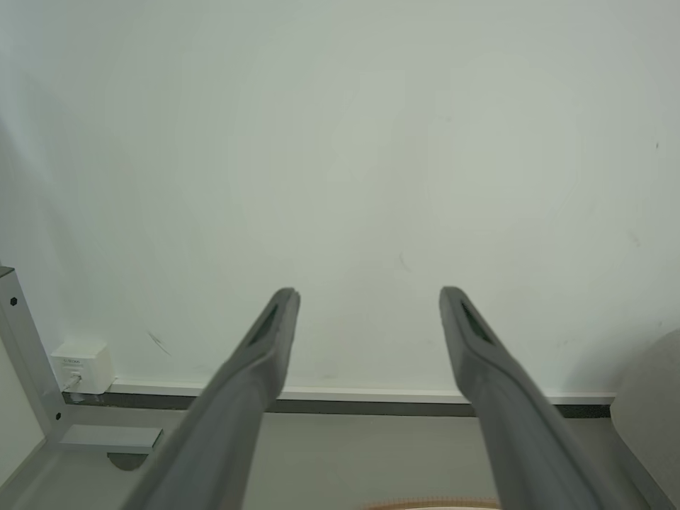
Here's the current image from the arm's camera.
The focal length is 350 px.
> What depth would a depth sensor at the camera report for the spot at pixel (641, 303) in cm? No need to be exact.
The depth is 63cm.
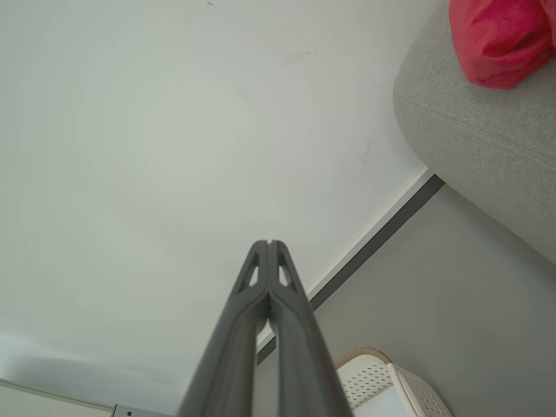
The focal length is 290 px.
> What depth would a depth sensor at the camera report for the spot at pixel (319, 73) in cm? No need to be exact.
The depth is 52cm.
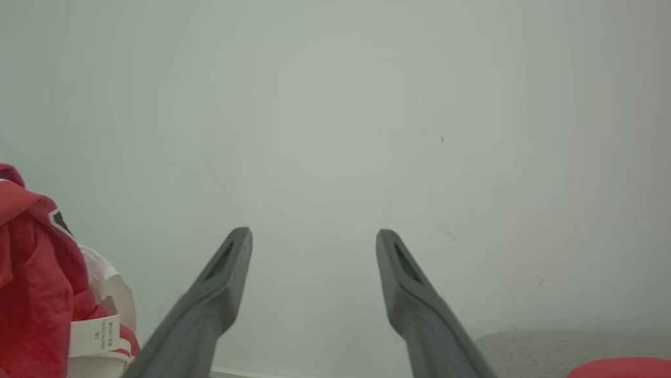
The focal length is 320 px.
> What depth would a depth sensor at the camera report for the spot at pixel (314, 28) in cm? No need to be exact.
The depth is 53cm.
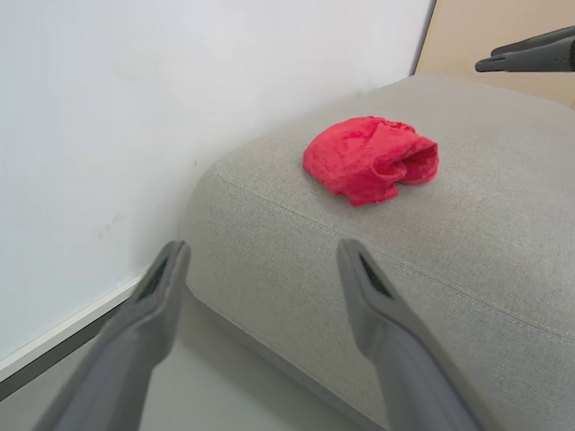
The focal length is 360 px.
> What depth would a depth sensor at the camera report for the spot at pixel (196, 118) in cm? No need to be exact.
The depth is 63cm.
